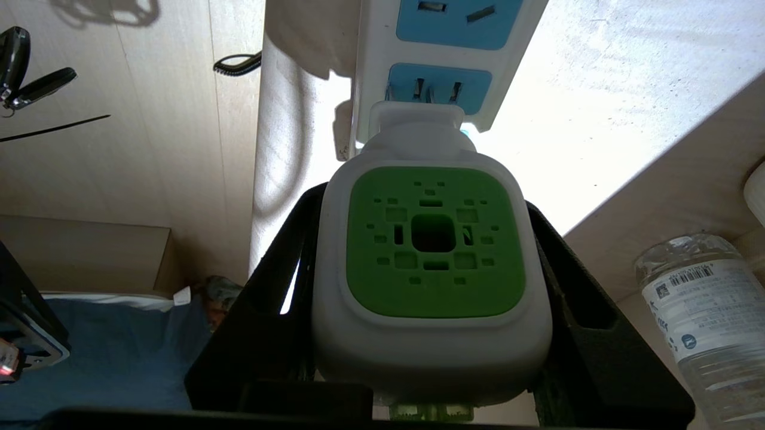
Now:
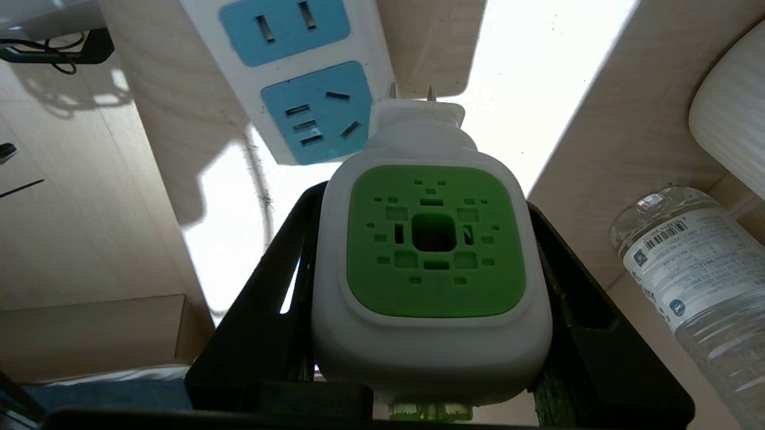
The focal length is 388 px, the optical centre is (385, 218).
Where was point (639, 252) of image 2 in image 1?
[663, 286]
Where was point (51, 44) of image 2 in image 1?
out of view
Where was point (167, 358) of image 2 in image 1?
[146, 288]
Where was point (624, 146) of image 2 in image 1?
[681, 193]
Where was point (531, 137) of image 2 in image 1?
[607, 173]
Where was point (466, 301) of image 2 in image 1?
on the gripper
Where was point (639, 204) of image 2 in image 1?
[670, 243]
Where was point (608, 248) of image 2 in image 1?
[630, 274]
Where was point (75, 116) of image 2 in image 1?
[89, 28]
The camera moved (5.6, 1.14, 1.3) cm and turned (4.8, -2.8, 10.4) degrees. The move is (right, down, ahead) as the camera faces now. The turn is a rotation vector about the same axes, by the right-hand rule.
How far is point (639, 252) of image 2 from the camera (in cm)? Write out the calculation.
Same point in image 1: (663, 286)
Lens distortion: small
With the camera's turn undone = (663, 286) rotated by (-4.8, 2.8, -10.4) degrees = (708, 267)
Parallax in x = 708 - 639 = 69 px
Pixels from centre = 708 - 385 = 323 px
Depth = (focal length · move right - pixels from centre · move ahead) / parallax = (388 · 5.6 - 323 · 1.3) / 69 = (2172.8 - 419.9) / 69 = 1752.9 / 69 = 25.4 cm
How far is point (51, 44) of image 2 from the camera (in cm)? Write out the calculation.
Same point in image 1: out of view, so can't triangulate
Depth ≈ 62.6 cm
